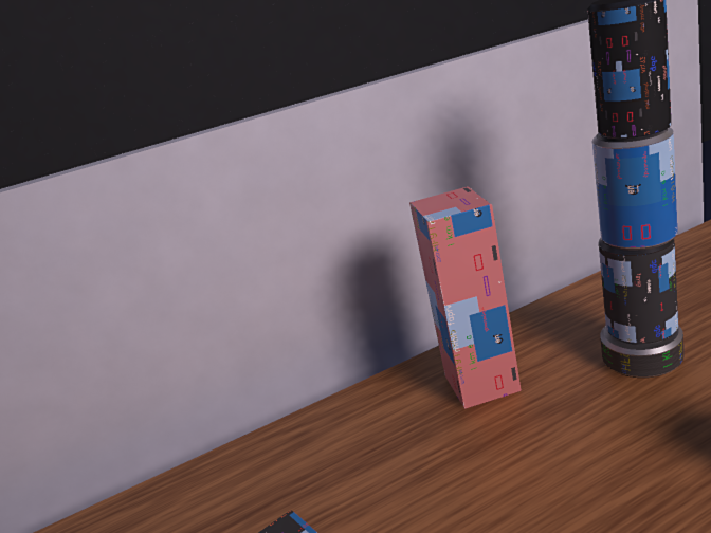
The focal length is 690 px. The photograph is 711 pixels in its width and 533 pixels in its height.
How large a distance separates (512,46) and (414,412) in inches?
18.94

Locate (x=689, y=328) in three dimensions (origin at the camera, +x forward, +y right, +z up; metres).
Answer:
(0.774, 0.384, -0.071)

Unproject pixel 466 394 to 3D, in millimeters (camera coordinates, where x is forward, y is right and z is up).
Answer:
(731, 118, -137)

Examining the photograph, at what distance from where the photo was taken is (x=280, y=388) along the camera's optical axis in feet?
2.877

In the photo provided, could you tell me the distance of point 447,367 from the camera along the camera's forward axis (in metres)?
0.773

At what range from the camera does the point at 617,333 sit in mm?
717

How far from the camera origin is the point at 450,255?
670 mm

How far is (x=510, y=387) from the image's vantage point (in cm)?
73.8

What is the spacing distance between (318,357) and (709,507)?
0.485 meters

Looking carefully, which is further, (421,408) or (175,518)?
(421,408)

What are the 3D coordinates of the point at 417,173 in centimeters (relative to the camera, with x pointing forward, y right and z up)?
(87.3, 7.9, 11.7)

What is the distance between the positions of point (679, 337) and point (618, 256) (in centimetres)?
12.0

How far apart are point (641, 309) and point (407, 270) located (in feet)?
1.033

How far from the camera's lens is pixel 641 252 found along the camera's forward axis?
66.2cm

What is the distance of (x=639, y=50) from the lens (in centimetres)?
58.3

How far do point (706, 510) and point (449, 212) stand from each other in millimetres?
338

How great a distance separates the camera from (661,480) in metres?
0.580

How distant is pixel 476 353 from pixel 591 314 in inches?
8.67

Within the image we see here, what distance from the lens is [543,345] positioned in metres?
0.814
